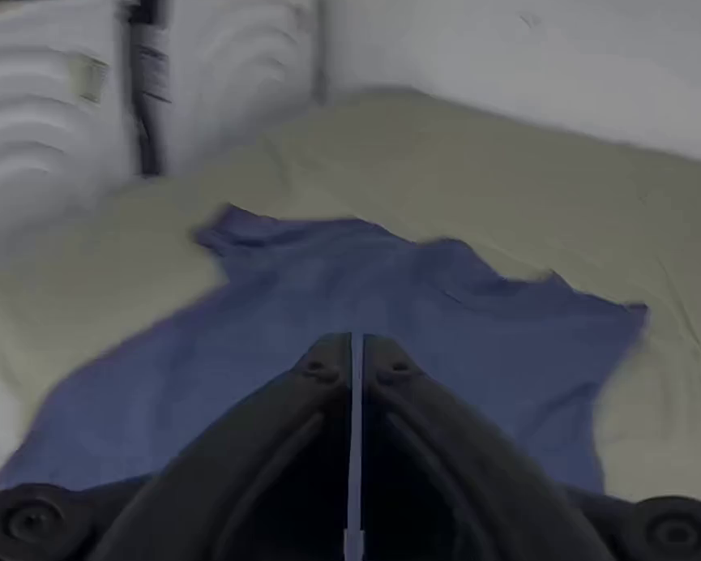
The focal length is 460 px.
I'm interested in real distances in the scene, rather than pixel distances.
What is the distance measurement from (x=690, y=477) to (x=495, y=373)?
0.751ft

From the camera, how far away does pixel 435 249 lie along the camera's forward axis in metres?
0.602

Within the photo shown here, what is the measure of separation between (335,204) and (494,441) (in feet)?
2.120

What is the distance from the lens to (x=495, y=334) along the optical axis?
1.646 ft

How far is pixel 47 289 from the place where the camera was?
1.707 ft

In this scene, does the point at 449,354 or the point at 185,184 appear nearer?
the point at 449,354

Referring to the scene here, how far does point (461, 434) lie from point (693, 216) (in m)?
0.870

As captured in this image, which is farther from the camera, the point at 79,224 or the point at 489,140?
the point at 489,140

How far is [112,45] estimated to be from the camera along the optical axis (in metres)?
0.660

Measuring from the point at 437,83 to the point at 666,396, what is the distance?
1.070m

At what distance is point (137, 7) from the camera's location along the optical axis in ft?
2.397

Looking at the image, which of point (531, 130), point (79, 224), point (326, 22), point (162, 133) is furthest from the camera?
point (326, 22)

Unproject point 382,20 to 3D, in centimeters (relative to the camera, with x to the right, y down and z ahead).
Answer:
(9.3, -75.2, 118.9)

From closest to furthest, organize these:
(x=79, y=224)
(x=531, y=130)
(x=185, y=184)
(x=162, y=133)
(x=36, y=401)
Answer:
(x=36, y=401), (x=79, y=224), (x=185, y=184), (x=162, y=133), (x=531, y=130)

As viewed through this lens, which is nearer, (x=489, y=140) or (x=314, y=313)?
(x=314, y=313)

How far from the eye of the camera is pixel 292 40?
1.101 metres

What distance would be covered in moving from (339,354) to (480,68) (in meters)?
1.231

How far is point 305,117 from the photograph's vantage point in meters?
1.001

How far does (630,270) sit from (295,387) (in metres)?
0.626

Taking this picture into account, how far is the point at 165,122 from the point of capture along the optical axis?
2.804 feet

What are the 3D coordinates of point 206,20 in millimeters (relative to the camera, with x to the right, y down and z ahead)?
(-311, -525, 819)

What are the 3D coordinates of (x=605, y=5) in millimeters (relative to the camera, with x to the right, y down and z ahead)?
(643, -636, 870)

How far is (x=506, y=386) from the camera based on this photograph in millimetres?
447
